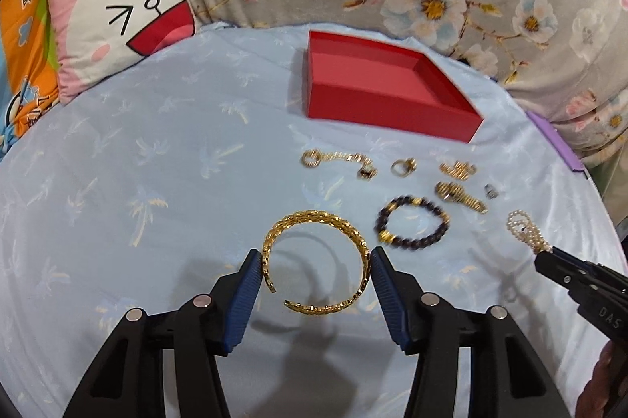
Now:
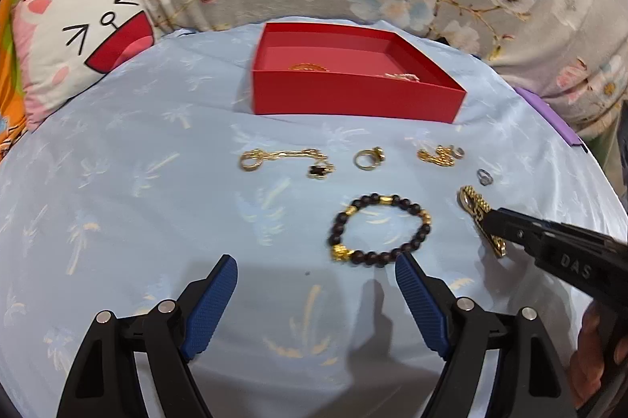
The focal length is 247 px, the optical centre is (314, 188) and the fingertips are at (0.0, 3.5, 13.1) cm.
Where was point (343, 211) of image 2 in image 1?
[385, 207]
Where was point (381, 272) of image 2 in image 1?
[413, 255]
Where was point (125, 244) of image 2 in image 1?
[198, 220]
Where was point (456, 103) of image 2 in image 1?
[474, 127]
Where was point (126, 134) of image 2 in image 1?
[182, 119]
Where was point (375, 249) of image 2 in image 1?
[409, 237]
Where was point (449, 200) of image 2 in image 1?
[463, 207]
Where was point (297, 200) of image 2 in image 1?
[350, 195]
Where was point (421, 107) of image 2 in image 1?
[445, 127]
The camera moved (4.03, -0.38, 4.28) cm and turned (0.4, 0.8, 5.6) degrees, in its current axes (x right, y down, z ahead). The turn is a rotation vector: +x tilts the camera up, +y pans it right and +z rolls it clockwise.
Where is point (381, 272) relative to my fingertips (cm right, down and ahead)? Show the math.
In image 1: (413, 255)
Lens distortion: too large to triangulate
Depth ≈ 13.6 cm
Right of the camera ≈ 3.9 cm
Down from the camera ≈ 5.0 cm
Offset = (right, down, depth) − fingertips = (3.9, 5.0, 13.6) − (0.0, 3.5, 13.1) = (3.9, 1.5, 0.5) cm
Between the fingers? maybe
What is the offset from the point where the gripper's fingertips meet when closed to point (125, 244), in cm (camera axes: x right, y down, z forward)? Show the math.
In image 1: (198, 220)
Lens distortion: too large to triangulate
Depth ≈ 12.6 cm
Right of the camera ≈ -12.7 cm
Down from the camera ≈ 3.7 cm
Offset = (right, down, depth) − fingertips = (-12.7, 3.7, 12.6) − (0.0, 3.5, 13.1) = (-12.7, 0.2, -0.5) cm
Between the fingers? no
